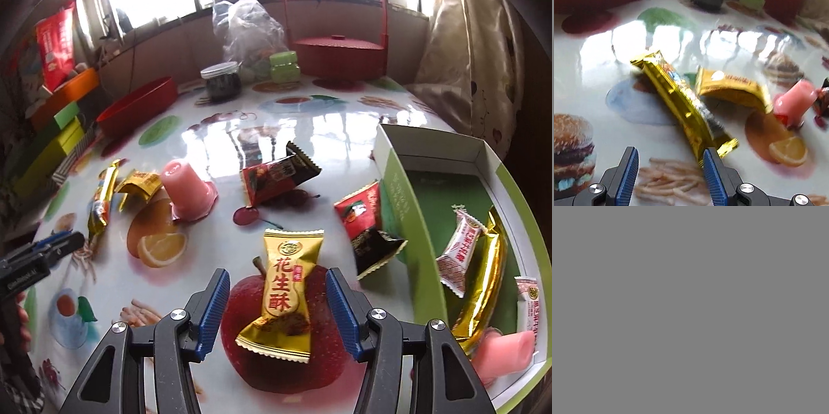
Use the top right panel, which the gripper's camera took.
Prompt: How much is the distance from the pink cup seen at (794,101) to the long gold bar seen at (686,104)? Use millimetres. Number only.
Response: 115

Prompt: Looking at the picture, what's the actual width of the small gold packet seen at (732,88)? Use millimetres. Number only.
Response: 27

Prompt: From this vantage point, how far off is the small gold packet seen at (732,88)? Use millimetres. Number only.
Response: 170

